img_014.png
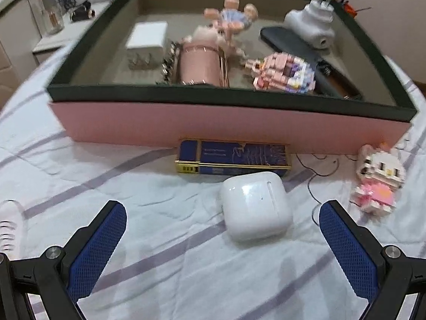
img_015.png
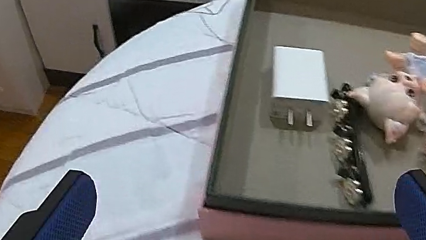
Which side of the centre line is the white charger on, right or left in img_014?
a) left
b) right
a
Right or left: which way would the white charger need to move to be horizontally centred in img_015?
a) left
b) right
a
